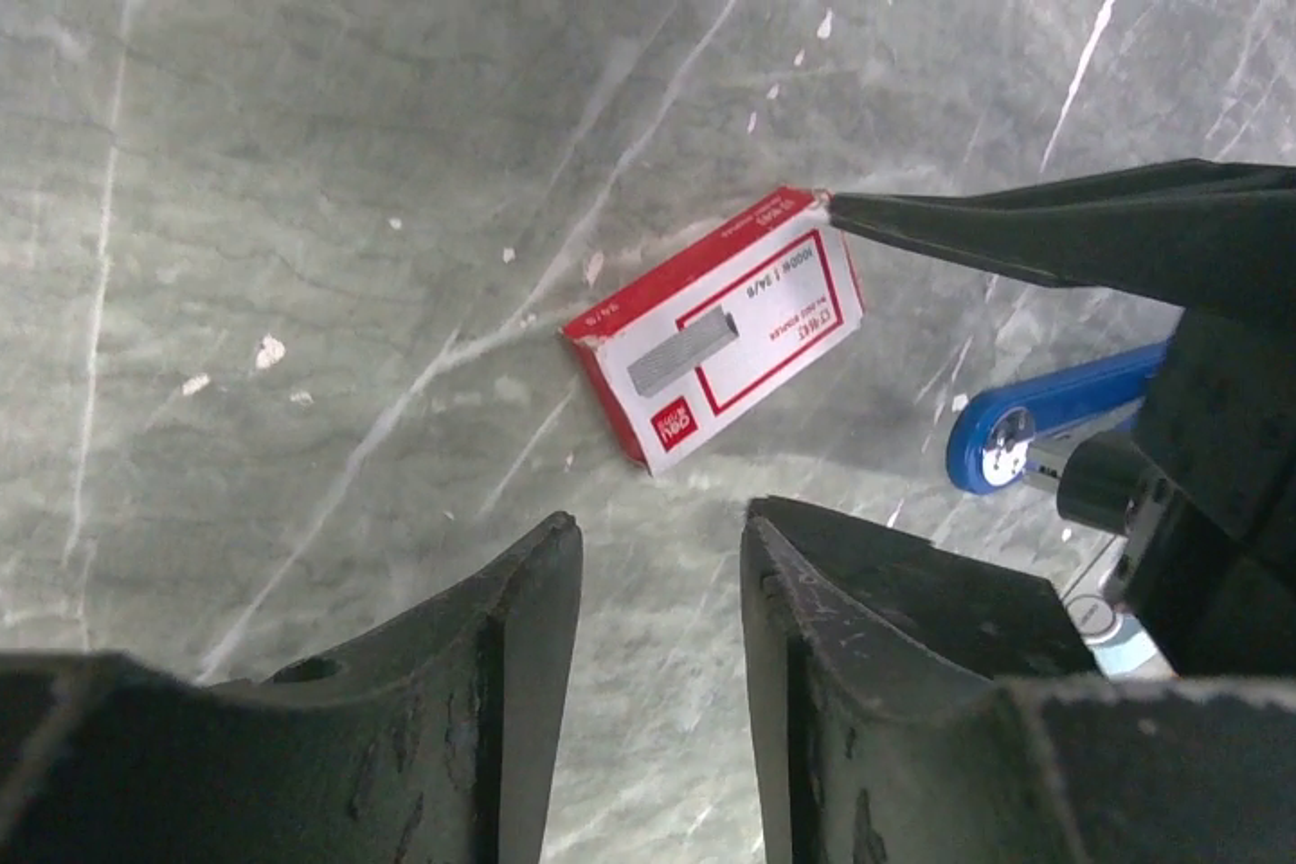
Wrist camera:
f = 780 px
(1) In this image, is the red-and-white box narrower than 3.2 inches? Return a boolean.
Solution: True
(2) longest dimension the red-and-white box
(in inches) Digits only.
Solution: 2.8
